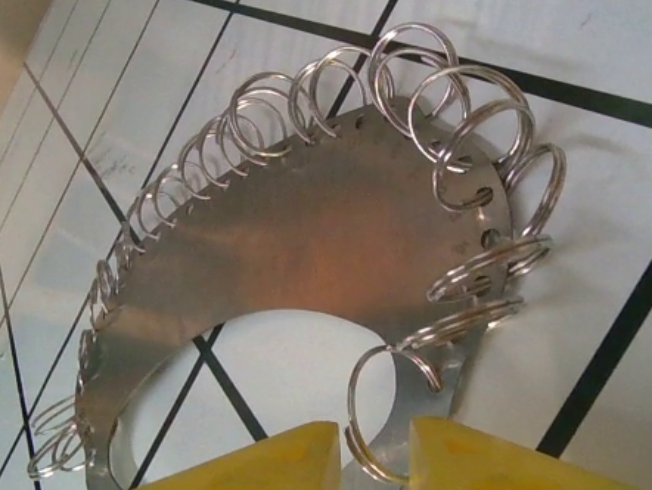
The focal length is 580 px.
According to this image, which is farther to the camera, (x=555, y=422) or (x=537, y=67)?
(x=537, y=67)

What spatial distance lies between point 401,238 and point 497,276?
2.7 cm

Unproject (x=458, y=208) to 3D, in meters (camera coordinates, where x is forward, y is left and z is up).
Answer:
(0.116, -0.027, 0.007)

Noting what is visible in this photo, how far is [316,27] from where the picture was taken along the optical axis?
0.598 feet

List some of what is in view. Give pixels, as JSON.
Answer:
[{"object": "keyring", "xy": [320, 229]}]

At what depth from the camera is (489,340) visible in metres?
0.103

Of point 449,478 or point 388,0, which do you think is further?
point 388,0

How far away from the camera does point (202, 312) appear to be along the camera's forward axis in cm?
17.6

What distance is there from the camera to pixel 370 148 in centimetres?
14.2

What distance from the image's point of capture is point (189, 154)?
218mm

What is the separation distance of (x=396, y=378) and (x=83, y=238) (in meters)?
0.213

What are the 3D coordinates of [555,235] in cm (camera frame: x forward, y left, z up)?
(9.9, -4.0, 0.2)

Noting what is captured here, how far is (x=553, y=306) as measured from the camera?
9.6cm

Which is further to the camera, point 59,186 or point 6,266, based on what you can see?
point 6,266

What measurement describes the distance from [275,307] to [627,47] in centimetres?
9.9

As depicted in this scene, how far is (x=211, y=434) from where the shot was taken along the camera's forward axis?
15.7 cm

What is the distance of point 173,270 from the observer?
19.7cm

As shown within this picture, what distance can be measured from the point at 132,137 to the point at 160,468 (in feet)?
0.527
